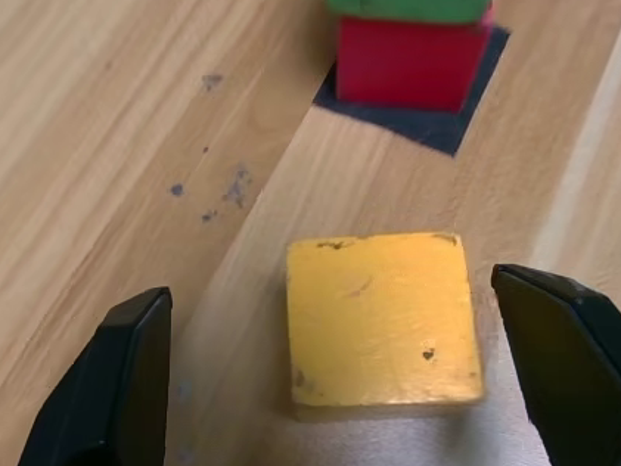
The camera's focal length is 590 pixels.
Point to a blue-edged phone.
Not in view
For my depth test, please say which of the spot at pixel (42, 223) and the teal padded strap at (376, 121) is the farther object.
Not visible
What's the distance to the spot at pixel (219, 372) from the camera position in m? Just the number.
0.159
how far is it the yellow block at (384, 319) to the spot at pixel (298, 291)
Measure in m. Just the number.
0.020
